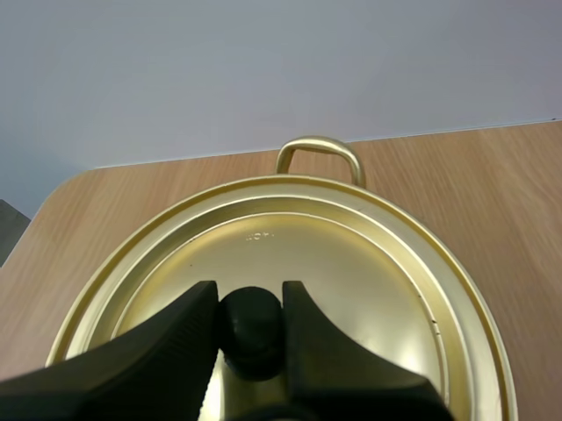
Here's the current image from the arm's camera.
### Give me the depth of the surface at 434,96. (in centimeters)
It's 27.8cm away.

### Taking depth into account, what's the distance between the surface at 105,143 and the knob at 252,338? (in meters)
Roughly 0.302m.

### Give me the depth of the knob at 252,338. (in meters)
Roughly 0.103m from the viewpoint.

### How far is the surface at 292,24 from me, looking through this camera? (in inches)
Approximately 9.3in.

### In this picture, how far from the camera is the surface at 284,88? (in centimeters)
27.7cm from the camera.

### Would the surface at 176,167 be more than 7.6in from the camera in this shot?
Yes

